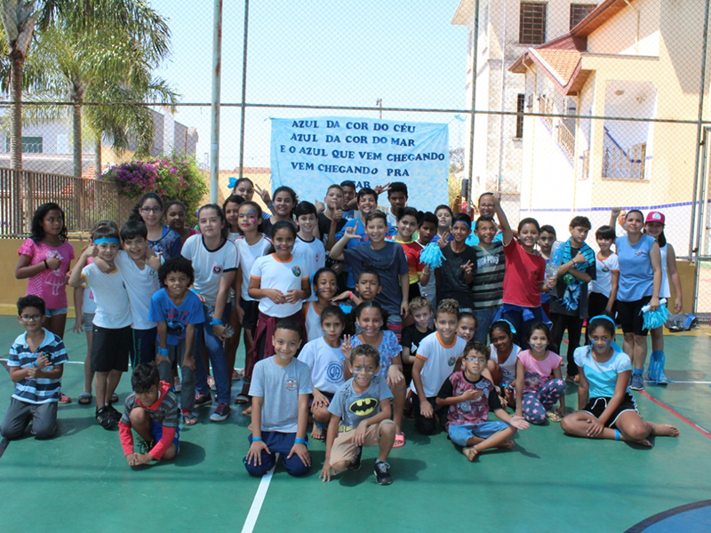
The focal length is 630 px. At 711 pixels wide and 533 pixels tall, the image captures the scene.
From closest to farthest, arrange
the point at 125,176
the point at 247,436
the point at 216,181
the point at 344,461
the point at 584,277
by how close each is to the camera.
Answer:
1. the point at 344,461
2. the point at 247,436
3. the point at 584,277
4. the point at 216,181
5. the point at 125,176

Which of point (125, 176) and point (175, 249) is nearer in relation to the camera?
point (175, 249)

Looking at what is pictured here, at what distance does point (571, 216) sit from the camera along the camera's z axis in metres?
18.2

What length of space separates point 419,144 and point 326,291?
352cm

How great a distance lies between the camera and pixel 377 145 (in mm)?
7406

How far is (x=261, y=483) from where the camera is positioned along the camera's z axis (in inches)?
142

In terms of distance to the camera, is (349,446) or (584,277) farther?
(584,277)

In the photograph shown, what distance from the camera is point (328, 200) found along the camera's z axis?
5336 mm

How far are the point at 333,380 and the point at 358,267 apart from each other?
97 cm

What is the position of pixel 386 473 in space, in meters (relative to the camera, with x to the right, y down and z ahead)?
(0.18, 1.20, 3.65)

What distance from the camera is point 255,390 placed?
3.87m

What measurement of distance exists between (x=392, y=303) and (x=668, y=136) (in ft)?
42.6

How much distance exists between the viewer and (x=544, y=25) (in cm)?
2653

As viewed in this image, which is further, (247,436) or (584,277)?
(584,277)

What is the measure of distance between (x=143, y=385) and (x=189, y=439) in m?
0.70

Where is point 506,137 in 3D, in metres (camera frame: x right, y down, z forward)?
(6.14, -5.27, 25.66)

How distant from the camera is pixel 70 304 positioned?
8.58m

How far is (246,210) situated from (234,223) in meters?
0.47

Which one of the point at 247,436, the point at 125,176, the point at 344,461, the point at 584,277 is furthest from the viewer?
the point at 125,176

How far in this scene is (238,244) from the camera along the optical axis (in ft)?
16.2

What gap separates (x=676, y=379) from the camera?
19.8ft

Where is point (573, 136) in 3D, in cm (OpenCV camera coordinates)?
(674, -402, 1942)

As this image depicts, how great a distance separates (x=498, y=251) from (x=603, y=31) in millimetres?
17396
